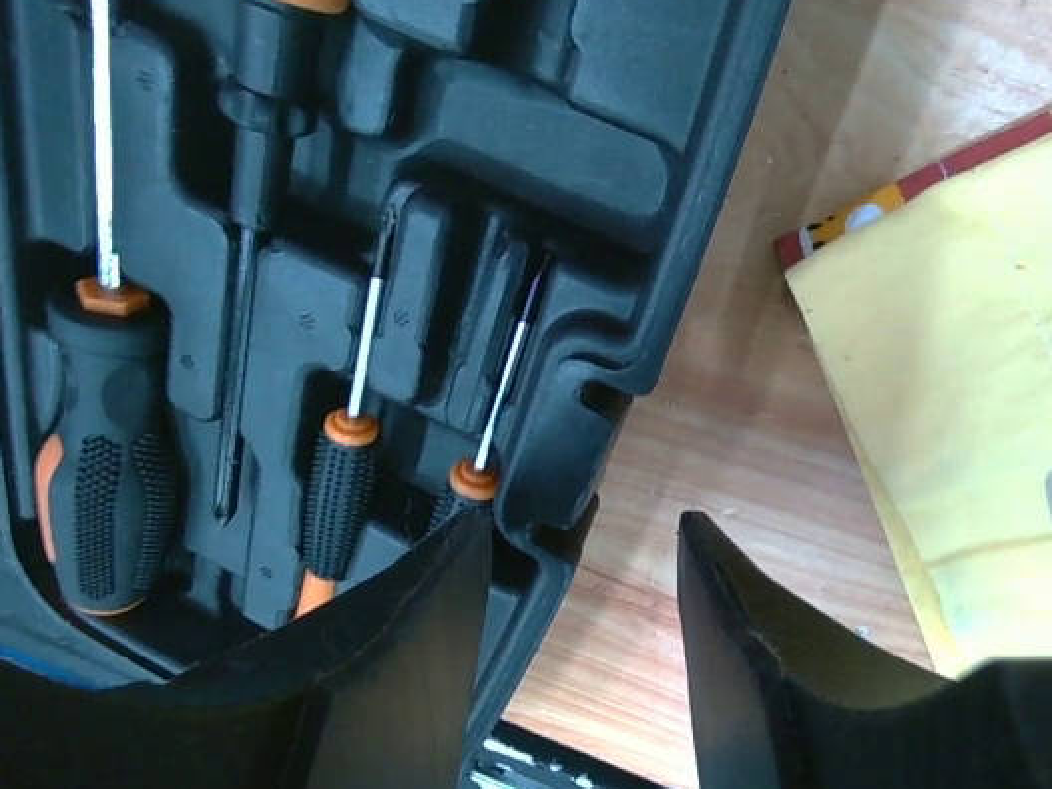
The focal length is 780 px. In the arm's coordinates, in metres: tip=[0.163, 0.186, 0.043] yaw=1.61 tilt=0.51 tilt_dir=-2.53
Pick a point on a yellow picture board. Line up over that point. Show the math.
Yellow picture board: pixel (1041, 355)
Where the gripper would land: (627, 457)
Offset right in the picture: about 0.076 m
Offset up in the picture: about 0.037 m
Picture right, in the arm's axes = (cos(yaw), sin(yaw)) = (cos(1.61), sin(1.61)) = (-0.039, 0.999)
Picture up, in the arm's axes = (-sin(yaw), cos(yaw)) = (-0.999, -0.039)
Move = offset right * picture right + offset up * picture up = 0.076 * (-0.039, 0.999) + 0.037 * (-0.999, -0.039) = (-0.040, 0.074) m
New position = tip + move = (0.163, 0.186) + (-0.040, 0.074) = (0.123, 0.260) m
Length of the move = sqrt((-0.040)^2 + 0.074^2) = 0.084 m
Lined up to begin with (within 0.02 m)? 0.084 >= 0.02, so no
